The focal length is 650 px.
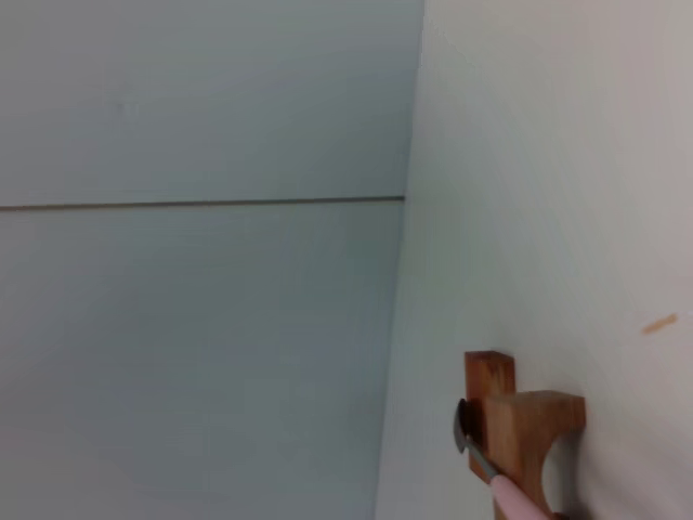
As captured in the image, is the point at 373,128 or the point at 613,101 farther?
the point at 373,128

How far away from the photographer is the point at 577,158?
0.26 m

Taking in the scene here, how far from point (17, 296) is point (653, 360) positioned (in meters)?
0.49

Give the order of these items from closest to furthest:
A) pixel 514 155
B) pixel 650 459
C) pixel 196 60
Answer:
pixel 650 459 < pixel 514 155 < pixel 196 60

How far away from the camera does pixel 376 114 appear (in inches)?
20.58

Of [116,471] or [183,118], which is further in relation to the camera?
[116,471]

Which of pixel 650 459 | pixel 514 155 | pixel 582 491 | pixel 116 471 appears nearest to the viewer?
pixel 650 459

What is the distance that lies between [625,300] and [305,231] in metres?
0.35

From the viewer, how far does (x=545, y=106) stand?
0.29 metres

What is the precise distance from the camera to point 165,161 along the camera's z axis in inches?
20.36

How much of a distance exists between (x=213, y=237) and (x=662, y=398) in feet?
1.31

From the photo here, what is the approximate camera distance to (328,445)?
64.1 cm

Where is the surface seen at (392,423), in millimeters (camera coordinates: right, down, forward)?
(36, 149, 606)

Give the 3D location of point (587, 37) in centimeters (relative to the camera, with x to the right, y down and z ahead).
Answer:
(8.9, -8.5, 25.2)

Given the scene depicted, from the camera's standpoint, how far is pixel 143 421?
595 mm

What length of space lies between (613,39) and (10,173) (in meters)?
0.45

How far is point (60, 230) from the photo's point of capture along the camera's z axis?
522mm

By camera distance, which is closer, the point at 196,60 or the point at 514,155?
the point at 514,155

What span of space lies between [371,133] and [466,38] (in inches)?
5.85

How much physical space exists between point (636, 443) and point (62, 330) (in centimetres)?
46.9

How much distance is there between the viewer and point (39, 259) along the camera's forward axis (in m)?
0.53

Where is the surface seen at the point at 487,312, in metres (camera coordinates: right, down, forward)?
(0.073, 0.028, 0.360)

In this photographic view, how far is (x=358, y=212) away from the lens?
552mm
